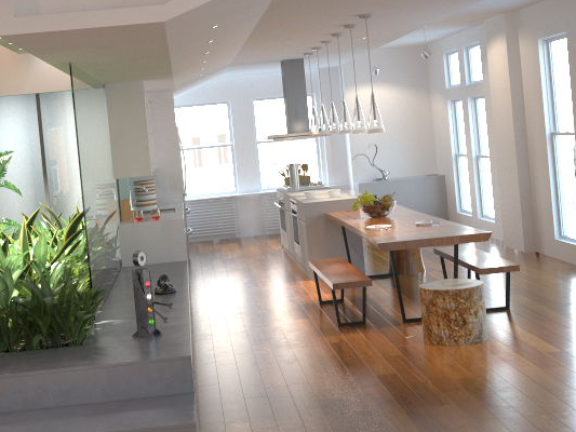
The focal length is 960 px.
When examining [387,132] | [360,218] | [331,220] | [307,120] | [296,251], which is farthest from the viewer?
[387,132]

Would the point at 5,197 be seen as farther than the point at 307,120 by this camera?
No

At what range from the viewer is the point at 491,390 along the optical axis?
5784mm

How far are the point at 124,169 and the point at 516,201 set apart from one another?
4471 millimetres

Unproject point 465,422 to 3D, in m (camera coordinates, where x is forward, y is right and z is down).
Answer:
(5.23, 0.93, 1.09)

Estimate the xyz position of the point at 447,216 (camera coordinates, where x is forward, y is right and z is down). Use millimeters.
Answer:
(14463, 2373, -1)

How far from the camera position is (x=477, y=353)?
21.9ft

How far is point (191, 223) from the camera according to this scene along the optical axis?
15.0 m

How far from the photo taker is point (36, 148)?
10.3 metres

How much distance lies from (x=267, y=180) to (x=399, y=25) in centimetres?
633

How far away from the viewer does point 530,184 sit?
10.9m

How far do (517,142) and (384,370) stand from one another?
17.1 ft

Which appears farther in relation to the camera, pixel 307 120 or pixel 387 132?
pixel 387 132

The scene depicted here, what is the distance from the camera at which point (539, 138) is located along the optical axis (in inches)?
412

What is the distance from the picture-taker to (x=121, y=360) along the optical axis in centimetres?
568

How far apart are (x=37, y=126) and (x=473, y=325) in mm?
5549

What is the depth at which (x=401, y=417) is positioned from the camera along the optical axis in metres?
5.41

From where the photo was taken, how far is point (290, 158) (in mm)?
15199

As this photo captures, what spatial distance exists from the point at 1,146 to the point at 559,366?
6.55 metres

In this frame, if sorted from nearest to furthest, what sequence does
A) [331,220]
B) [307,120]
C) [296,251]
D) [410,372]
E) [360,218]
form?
[410,372], [360,218], [331,220], [296,251], [307,120]

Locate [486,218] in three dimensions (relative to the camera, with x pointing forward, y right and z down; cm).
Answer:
(1281, 261, 3)

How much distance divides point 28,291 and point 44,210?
4077mm

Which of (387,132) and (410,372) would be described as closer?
(410,372)
